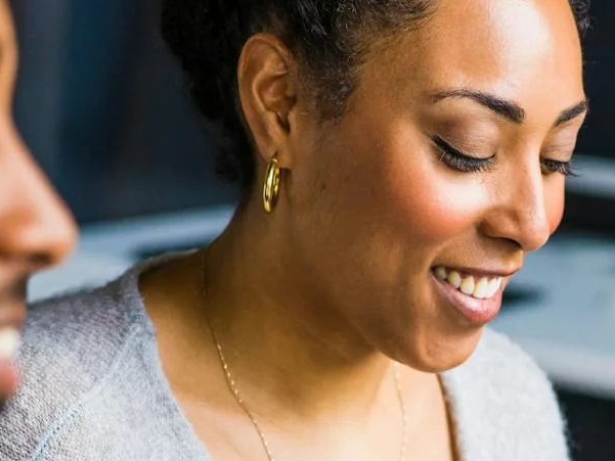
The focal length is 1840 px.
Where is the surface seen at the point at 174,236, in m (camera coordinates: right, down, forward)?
(-0.21, 0.01, 2.95)

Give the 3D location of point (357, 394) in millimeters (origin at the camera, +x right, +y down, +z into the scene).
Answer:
(37, 120, 1360)

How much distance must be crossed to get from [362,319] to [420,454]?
8.3 inches

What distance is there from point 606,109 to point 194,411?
1714 millimetres

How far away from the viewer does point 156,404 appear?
1290mm

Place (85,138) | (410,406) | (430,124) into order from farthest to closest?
(85,138), (410,406), (430,124)

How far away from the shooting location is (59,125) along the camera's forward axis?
3199 millimetres

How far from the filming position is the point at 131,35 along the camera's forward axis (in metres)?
3.26

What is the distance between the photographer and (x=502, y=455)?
1.46 metres

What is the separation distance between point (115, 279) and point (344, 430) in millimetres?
206

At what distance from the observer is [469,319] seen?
1231 millimetres

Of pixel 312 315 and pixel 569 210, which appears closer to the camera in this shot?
pixel 312 315

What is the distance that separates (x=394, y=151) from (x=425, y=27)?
9 cm

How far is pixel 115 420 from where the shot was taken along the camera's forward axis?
127 centimetres

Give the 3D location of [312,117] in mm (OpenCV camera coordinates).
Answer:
(4, -77, 1254)

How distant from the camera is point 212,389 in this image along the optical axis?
133 cm

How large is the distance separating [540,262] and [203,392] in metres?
1.70

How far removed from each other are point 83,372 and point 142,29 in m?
2.04

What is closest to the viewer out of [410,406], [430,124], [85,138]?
[430,124]

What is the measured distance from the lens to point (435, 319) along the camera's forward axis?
1.23 metres

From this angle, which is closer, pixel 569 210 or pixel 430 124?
pixel 430 124

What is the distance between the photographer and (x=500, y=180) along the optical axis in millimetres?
1219
